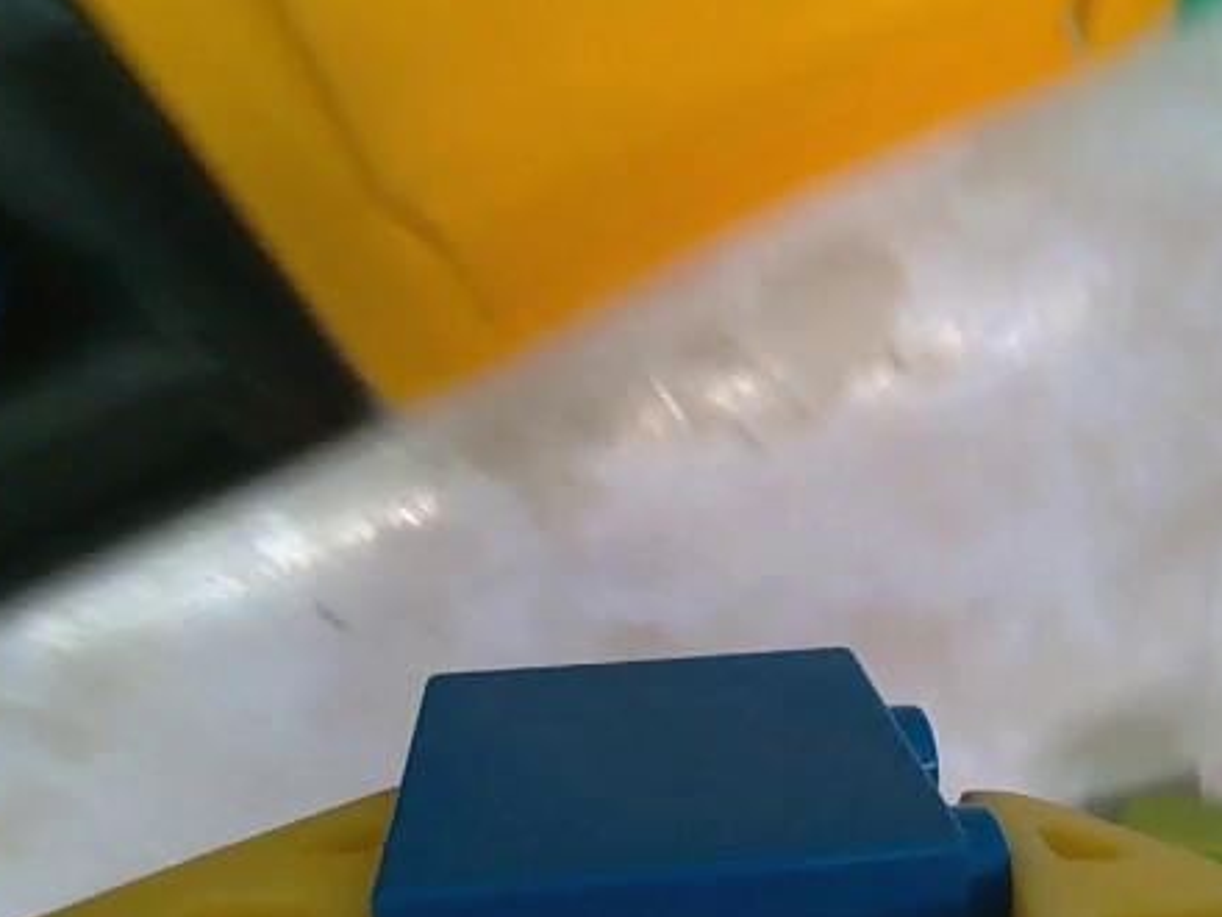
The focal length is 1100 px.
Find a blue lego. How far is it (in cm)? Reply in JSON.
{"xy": [690, 885], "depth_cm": 7.0}
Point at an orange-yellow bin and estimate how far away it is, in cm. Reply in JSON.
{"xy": [484, 37], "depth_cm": 16.4}
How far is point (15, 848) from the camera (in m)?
0.16
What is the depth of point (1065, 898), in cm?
7.1
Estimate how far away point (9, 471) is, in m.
0.12
